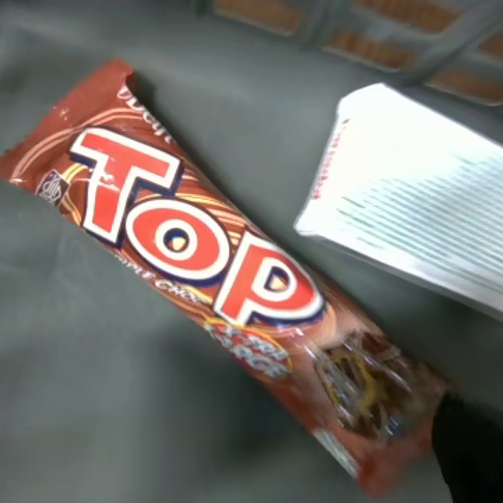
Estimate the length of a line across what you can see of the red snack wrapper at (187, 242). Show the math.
Real span: about 16.6 cm
Opposite edges: (53, 108), (406, 463)
Span in pixels = sqrt((406 - 53)^2 + (463 - 108)^2) = 501 px
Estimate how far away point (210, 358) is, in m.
0.165
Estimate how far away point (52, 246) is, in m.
0.160
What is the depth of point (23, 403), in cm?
16.3
